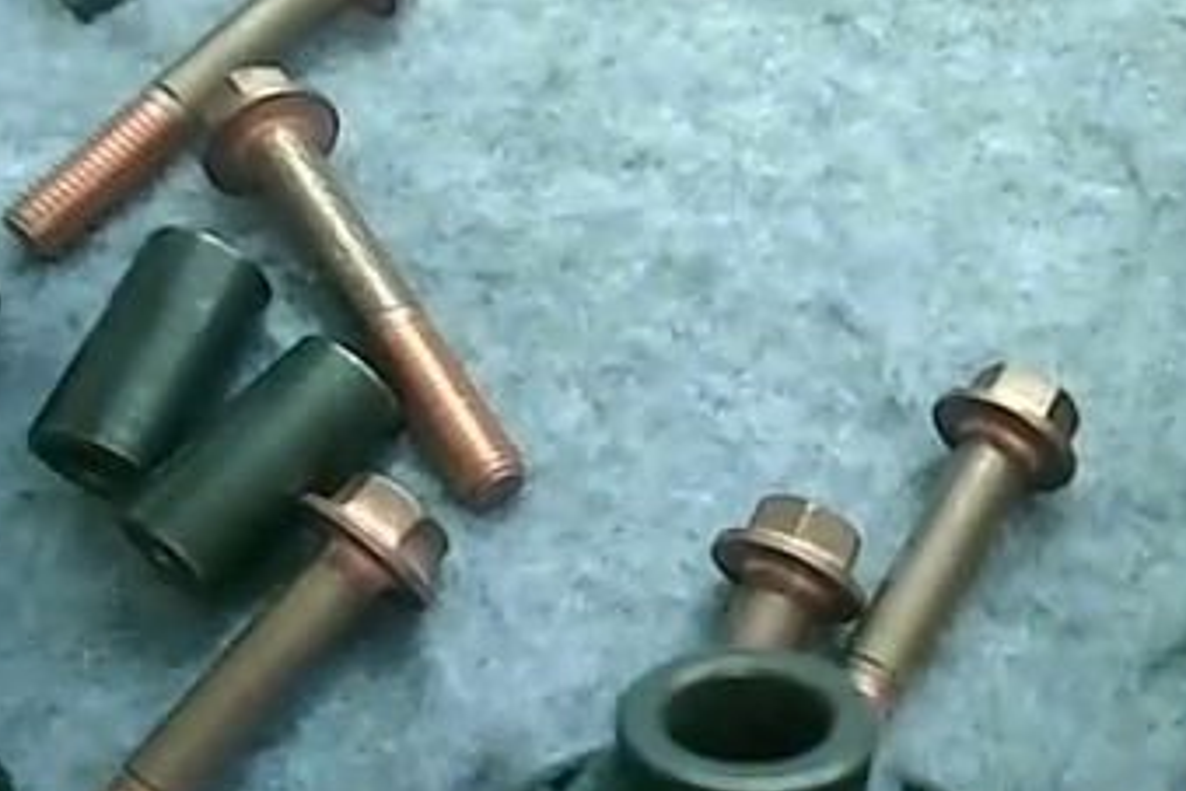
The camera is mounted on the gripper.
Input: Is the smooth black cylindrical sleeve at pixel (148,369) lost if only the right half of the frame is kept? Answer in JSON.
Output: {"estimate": "yes"}
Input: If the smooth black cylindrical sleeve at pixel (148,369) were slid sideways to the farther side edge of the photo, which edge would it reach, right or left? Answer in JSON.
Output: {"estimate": "right"}
